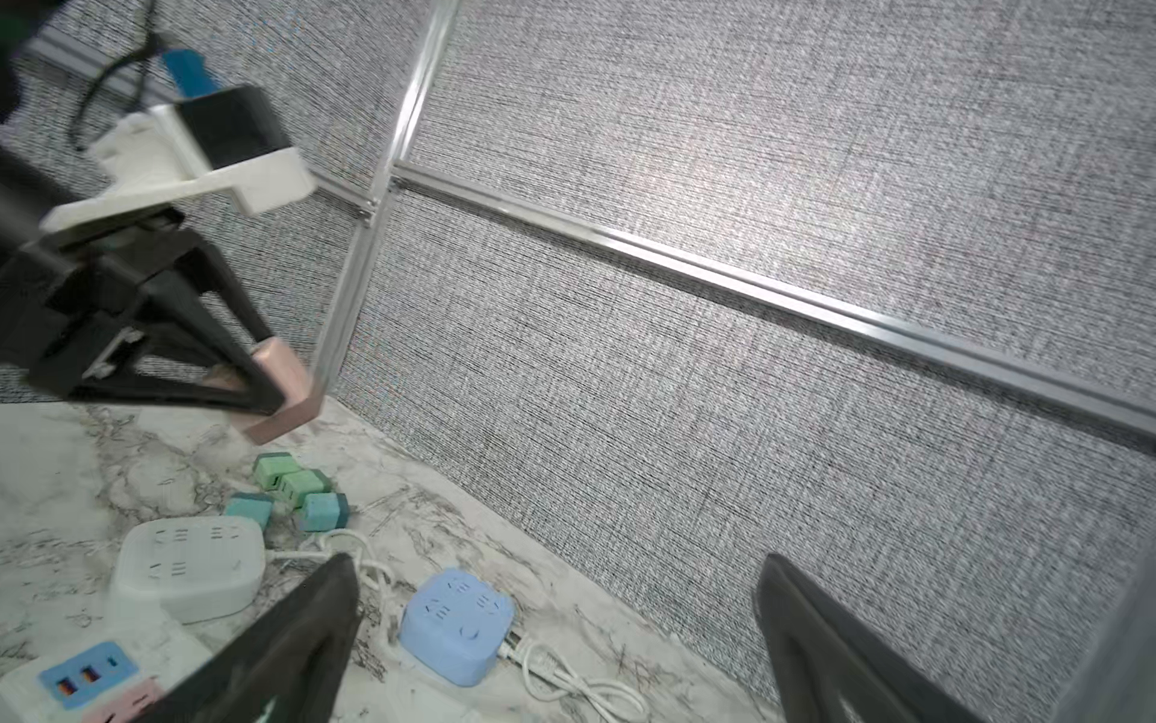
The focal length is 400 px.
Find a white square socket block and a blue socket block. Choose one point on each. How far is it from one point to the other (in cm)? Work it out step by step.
White square socket block: at (190, 563), depth ≈ 35.7 cm
Blue socket block: at (459, 619), depth ≈ 41.1 cm
Difference across the image ≈ 23.8 cm
Depth difference = 41.1 − 35.7 = 5.4 cm
Distance = √(difference across the image² + depth difference²) = √(23.8² + 5.4²) = 24.4 cm
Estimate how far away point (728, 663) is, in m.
0.53
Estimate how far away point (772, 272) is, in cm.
55.3
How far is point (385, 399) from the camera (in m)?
0.83
